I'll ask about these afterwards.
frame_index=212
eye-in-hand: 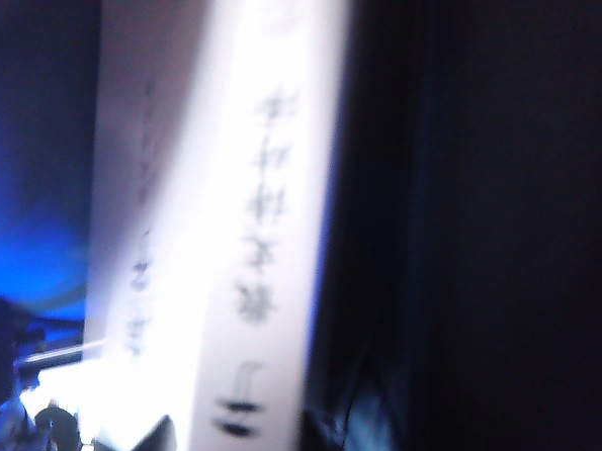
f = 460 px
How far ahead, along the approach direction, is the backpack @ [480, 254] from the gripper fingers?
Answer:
1.3 inches
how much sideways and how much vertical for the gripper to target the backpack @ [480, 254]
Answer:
2.2 inches to the right and 0.8 inches up
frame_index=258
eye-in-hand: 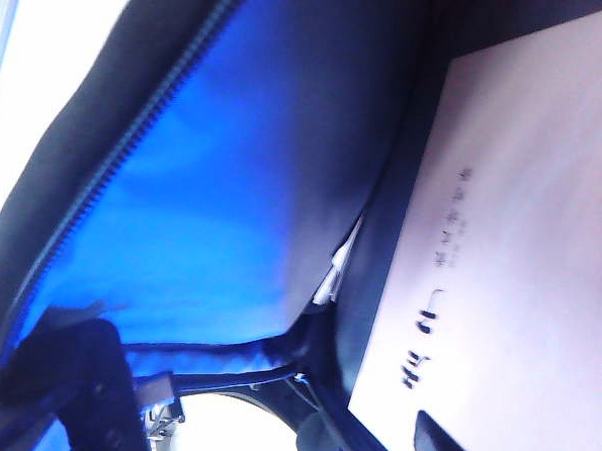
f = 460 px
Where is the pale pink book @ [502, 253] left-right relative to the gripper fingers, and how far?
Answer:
3.8 inches to the right
